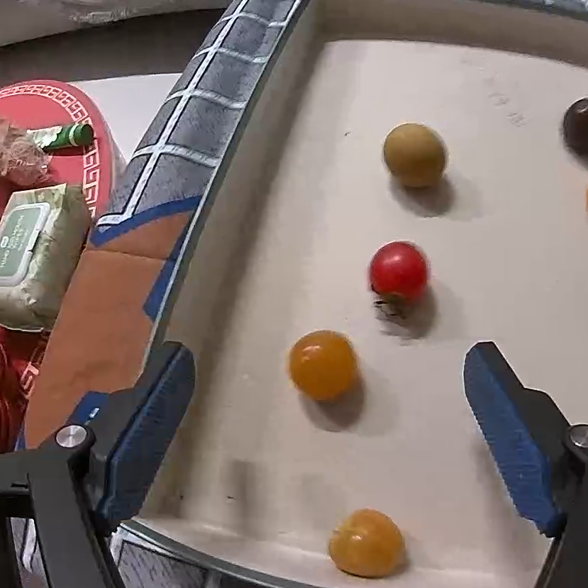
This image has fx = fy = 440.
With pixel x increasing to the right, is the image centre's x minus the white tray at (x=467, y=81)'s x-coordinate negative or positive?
negative

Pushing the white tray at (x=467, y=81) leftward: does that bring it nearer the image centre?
yes

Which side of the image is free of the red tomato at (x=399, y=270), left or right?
left

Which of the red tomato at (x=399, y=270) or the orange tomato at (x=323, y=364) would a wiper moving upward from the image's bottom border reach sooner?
the orange tomato

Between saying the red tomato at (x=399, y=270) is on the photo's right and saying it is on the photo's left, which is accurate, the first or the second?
the first

